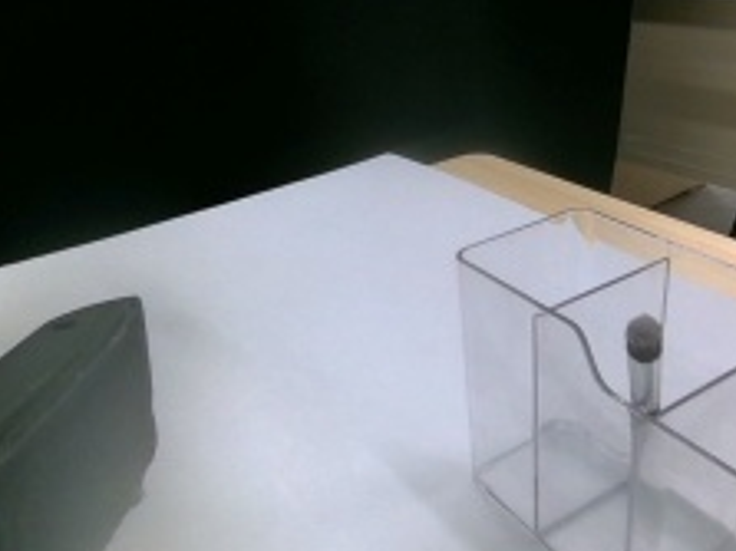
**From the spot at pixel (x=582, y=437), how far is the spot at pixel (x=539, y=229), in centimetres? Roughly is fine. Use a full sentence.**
Between the spot at pixel (x=582, y=437) and the spot at pixel (x=539, y=229), the distance is 8 centimetres.

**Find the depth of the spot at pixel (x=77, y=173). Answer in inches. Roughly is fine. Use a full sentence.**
The spot at pixel (x=77, y=173) sits 44 inches from the camera.

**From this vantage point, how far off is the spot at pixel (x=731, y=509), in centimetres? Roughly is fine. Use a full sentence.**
From where the picture was taken, the spot at pixel (x=731, y=509) is about 16 centimetres away.

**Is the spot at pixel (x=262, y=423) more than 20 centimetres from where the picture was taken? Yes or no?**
yes

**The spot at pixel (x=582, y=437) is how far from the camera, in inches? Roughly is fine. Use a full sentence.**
Along the camera's viewing axis, the spot at pixel (x=582, y=437) is 8 inches out.

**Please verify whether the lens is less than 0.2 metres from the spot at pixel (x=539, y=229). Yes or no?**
no

